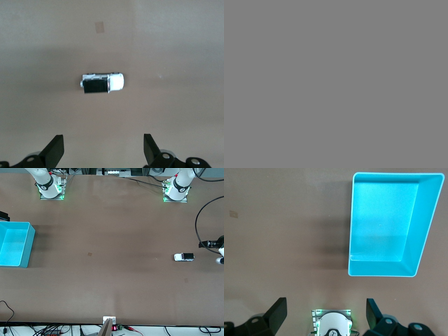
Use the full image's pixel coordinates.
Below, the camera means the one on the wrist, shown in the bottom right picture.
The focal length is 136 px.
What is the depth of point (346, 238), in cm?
52.5
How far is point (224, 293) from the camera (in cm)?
64.3
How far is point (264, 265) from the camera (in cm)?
57.9
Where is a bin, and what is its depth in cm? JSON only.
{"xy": [428, 227], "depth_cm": 40.3}
